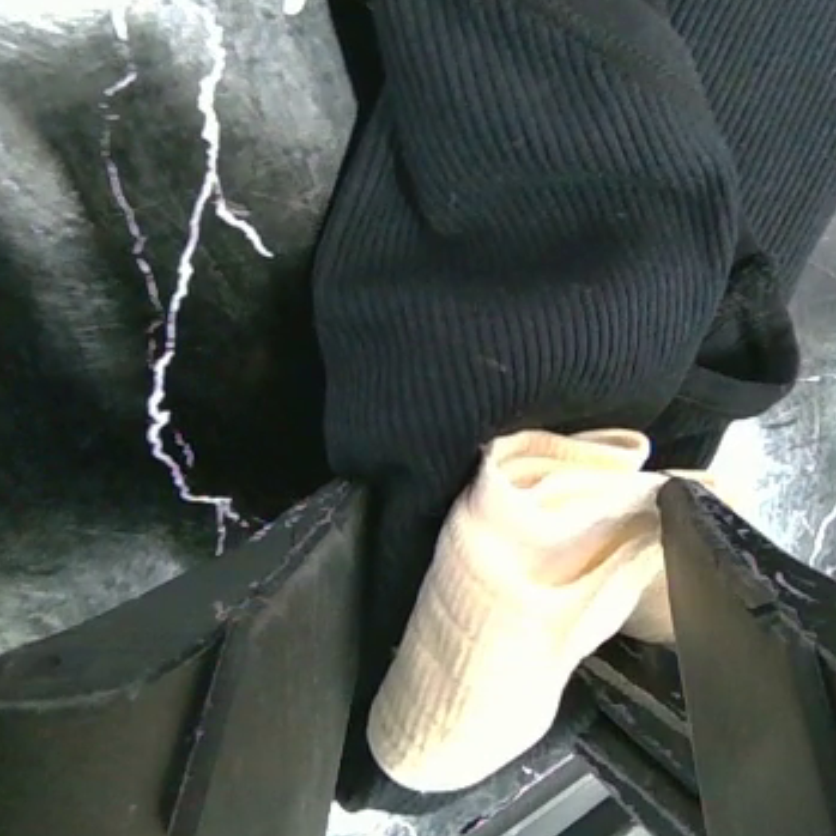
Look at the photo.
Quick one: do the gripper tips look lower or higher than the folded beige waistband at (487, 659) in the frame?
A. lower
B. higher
B.

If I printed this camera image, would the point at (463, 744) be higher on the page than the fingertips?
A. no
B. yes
A.

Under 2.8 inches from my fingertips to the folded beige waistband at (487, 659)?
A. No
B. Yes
B.

